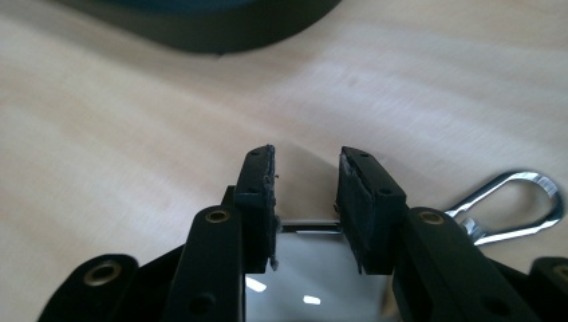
the spot at x=466, y=183 vs the spot at x=22, y=133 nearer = spot at x=466, y=183
the spot at x=107, y=93 vs the spot at x=460, y=164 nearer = spot at x=460, y=164
the spot at x=70, y=93 camera range (centimeters) = 13.6
the spot at x=161, y=204 camera depth (centimeters) = 12.4
viewer distance to the spot at x=164, y=102 (centimeters) = 12.9
point-to-point distance the spot at x=164, y=102–the spot at x=70, y=93 (centimeters) = 4.8
